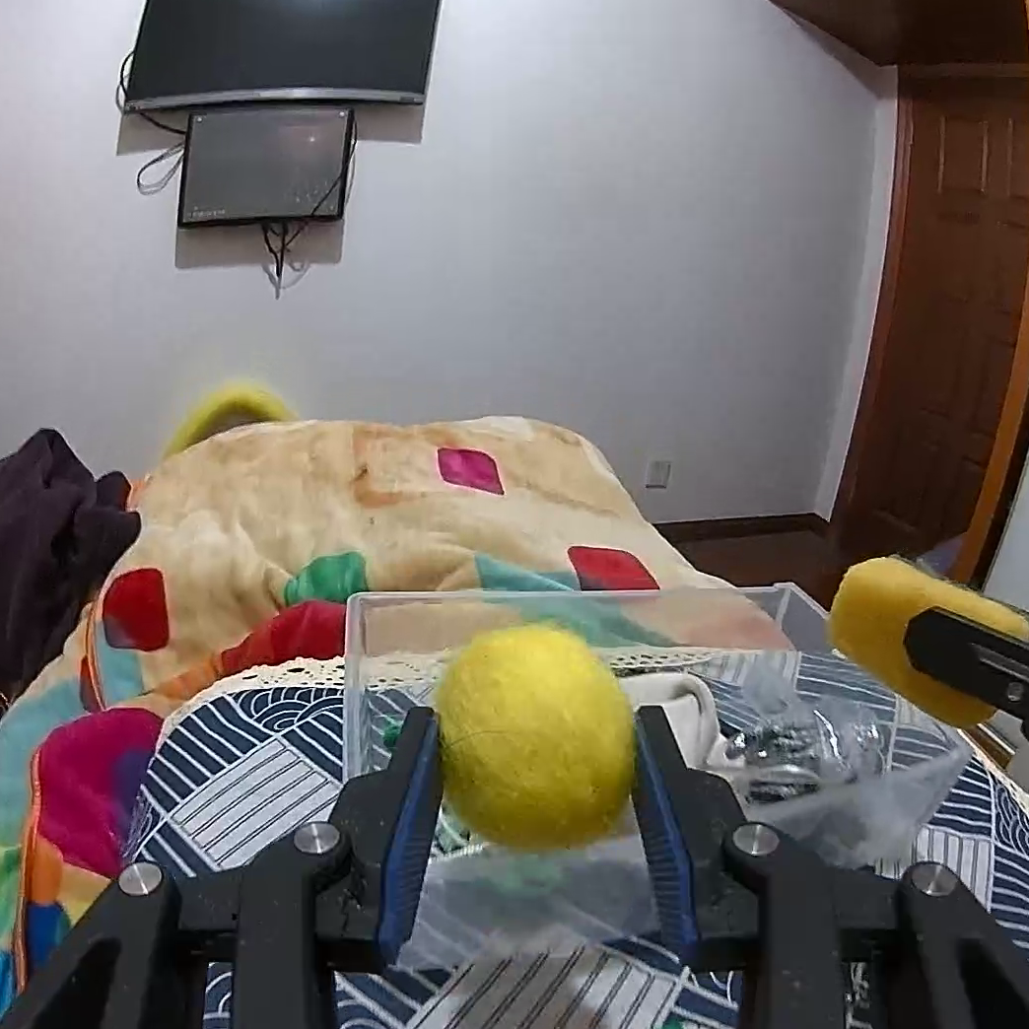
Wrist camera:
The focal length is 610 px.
After a horizontal flip (left swapped with right), which half of the image would the sponge be in, left or right?
Answer: left
To widen the gap between the yellow felt ball and the sponge, which way in the picture should the yellow felt ball be slid, right or left?
Answer: left
